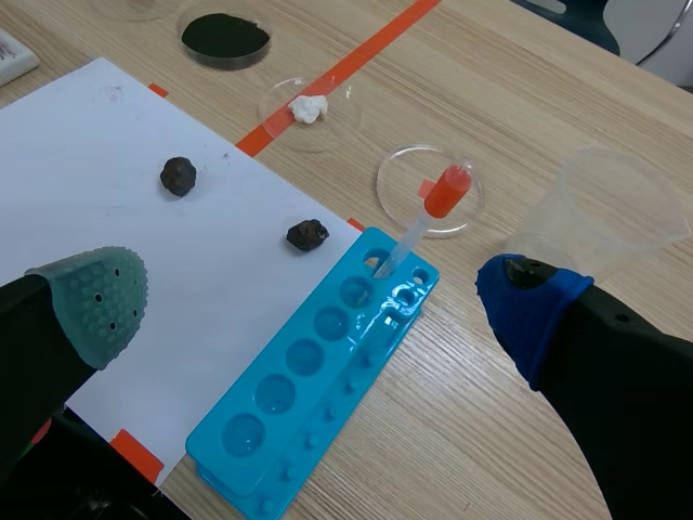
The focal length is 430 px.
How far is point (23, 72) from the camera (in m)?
0.361
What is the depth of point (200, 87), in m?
0.386
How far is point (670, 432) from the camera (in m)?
0.063
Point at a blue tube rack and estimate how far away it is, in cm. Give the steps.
Pixel: (313, 379)
Edge pixels: (221, 494), (378, 277)
Size in pixels = sqrt((378 - 221)^2 + (494 - 277)^2) = 268 px
Real size ≈ 13.0 cm
Depth = focal length * real size / size in pixels = 430 * 13.0 / 268 = 20.9 cm
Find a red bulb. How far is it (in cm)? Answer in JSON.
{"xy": [447, 195], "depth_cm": 17.4}
